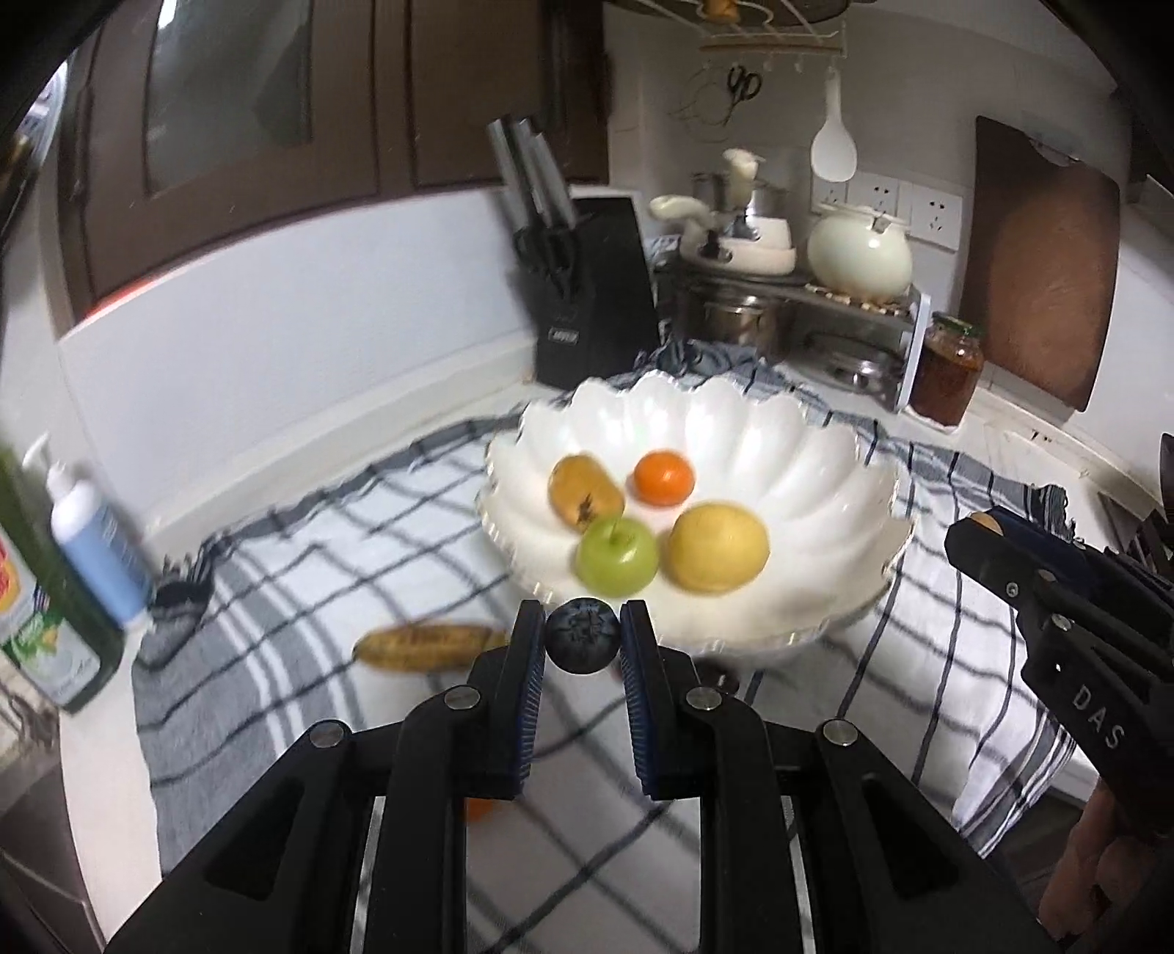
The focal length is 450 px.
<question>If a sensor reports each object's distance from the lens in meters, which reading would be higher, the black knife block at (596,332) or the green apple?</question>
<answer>the black knife block</answer>
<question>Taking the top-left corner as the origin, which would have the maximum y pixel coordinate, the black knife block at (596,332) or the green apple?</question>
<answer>the green apple</answer>
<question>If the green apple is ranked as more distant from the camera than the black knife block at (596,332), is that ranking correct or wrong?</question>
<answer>wrong</answer>
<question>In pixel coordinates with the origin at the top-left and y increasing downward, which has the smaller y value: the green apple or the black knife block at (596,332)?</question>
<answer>the black knife block</answer>
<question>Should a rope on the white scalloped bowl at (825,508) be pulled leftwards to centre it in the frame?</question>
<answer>yes</answer>
